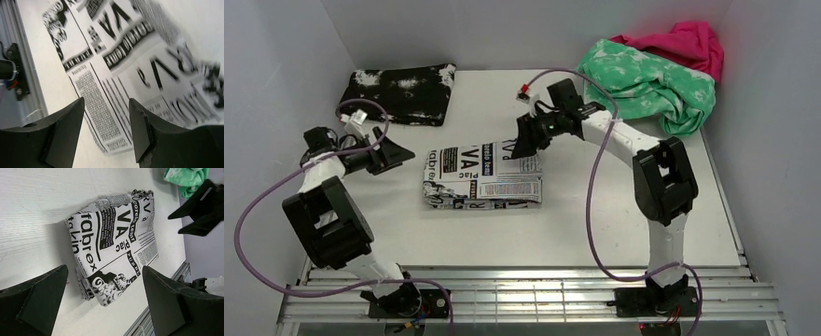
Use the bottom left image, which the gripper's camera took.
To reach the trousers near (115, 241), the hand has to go right.
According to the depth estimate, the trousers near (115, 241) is 11.8 in from the camera.
